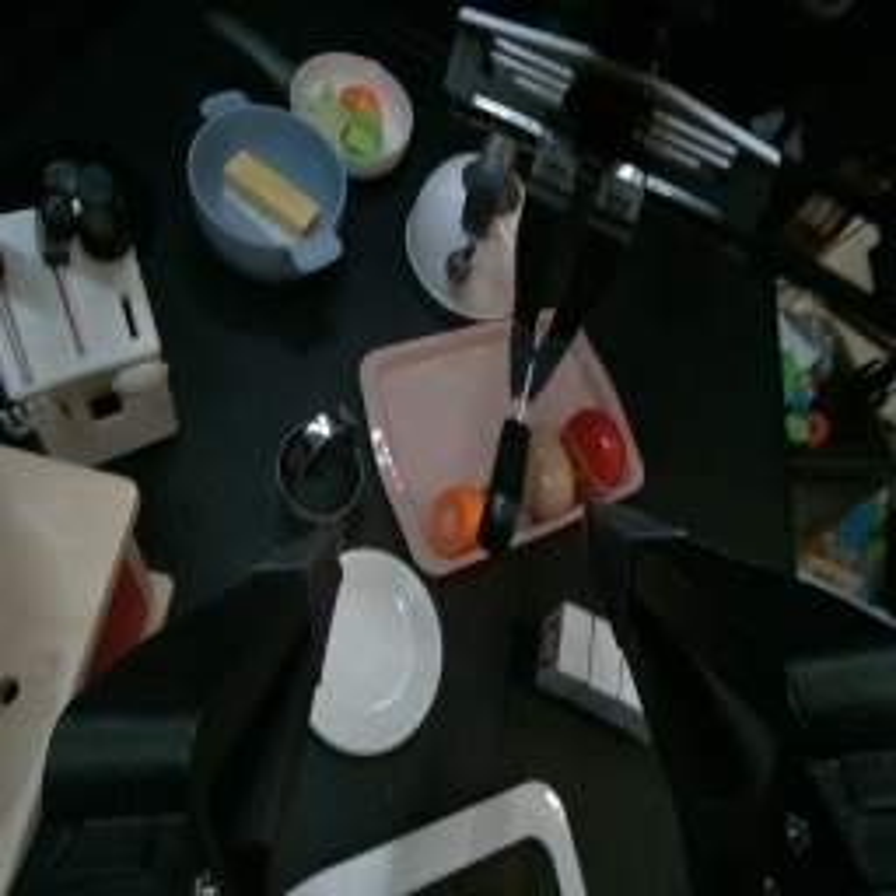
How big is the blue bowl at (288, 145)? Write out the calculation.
Actual size ~ 11.1 cm
Opposite edges: (189, 182), (343, 193)
Apparent size = sqrt((343 - 189)**2 + (193 - 182)**2) = 154 px
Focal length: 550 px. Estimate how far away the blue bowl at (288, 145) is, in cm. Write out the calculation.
Distance from the camera = focal length * actual size / apparent size = 550 * 11.1 / 154 = 39.6 cm
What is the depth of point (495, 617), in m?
0.382
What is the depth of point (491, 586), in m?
0.389
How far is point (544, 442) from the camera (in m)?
0.404
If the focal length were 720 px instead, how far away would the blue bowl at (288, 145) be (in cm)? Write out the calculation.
Distance from the camera = focal length * actual size / apparent size = 720 * 11.1 / 154 = 51.9 cm
